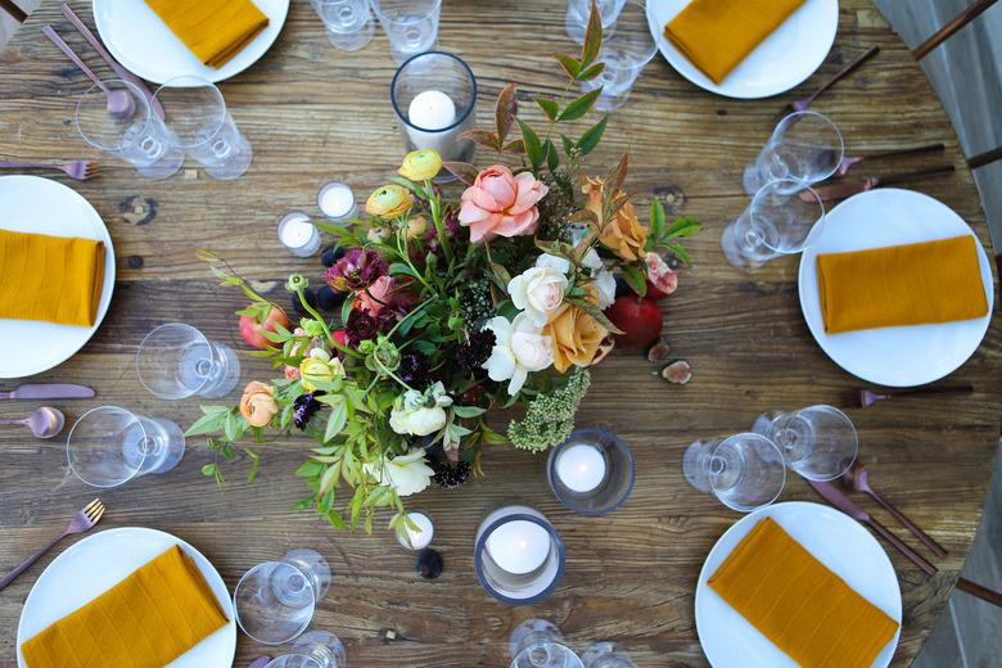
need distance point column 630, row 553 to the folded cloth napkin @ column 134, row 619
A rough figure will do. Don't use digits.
Sixty-five centimetres.
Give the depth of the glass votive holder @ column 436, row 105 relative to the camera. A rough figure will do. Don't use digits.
One hundred two centimetres.
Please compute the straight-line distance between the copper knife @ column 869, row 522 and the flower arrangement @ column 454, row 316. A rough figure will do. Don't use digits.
Sixty-six centimetres.
